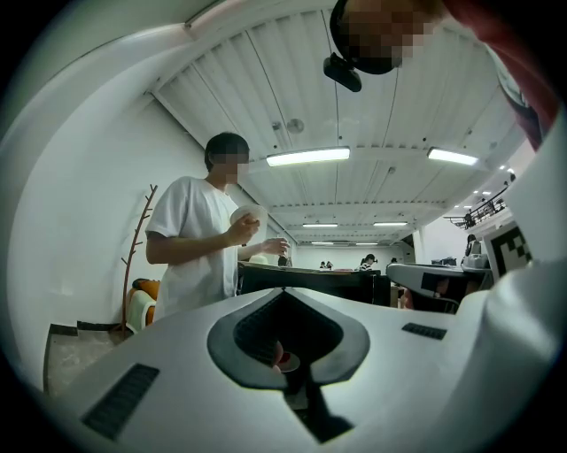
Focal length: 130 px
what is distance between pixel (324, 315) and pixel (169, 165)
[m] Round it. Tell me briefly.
The distance from pixel (324, 315) to pixel (169, 165) is 2.17 m.
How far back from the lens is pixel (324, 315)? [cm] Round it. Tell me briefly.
The depth of pixel (324, 315) is 6 cm.
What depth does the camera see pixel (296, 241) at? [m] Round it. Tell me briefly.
Along the camera's viewing axis, pixel (296, 241) is 5.19 m out.
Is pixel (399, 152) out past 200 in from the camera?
no
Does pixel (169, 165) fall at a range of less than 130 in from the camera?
yes
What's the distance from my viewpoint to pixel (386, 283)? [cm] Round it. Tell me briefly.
Seen from the camera, pixel (386, 283) lies at a depth of 28 cm.
